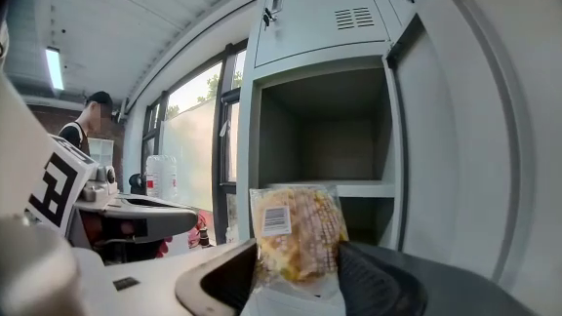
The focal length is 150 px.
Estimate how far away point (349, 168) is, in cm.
58.3
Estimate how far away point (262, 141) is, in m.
0.340
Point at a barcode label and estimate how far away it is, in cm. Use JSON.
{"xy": [275, 217], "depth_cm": 9.6}
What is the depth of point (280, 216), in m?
0.096
